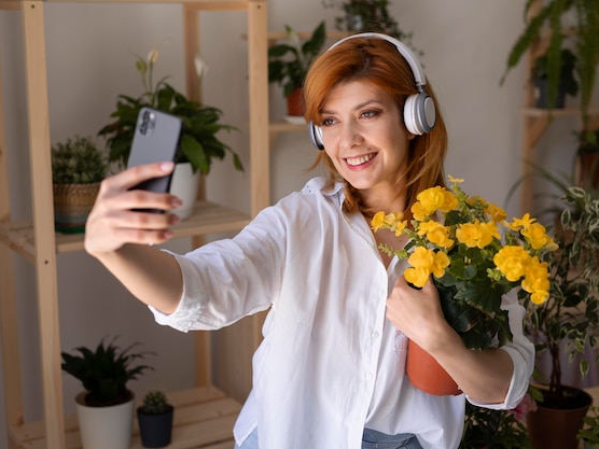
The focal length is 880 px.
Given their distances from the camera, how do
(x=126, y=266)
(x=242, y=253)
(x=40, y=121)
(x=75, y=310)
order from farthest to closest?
(x=75, y=310)
(x=40, y=121)
(x=242, y=253)
(x=126, y=266)

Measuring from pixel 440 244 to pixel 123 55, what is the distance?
1.54 m

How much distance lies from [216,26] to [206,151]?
525 millimetres

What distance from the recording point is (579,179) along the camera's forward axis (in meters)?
3.56

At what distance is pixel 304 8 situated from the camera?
2855mm

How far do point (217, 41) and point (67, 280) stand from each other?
85 cm

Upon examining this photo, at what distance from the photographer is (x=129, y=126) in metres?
2.31

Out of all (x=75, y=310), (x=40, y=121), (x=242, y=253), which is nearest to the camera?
(x=242, y=253)

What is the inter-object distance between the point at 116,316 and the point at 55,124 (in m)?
0.60

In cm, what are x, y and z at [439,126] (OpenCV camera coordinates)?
(25, -18, 158)

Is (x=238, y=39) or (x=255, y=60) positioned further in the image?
(x=238, y=39)

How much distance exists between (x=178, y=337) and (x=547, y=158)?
5.75ft

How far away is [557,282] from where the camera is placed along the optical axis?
199 centimetres

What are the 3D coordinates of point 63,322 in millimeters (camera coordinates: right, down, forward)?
(-686, 284, 2554)

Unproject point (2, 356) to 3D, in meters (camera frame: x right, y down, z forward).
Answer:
(-0.79, 0.35, 2.36)

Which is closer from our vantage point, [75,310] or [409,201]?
[409,201]

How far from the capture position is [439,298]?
1.32 metres

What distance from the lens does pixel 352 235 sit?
150 centimetres

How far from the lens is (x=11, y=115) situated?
239cm

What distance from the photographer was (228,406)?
2.61 meters

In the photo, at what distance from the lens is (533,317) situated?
198 cm

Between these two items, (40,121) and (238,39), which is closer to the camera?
(40,121)

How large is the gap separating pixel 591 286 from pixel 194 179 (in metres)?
1.05
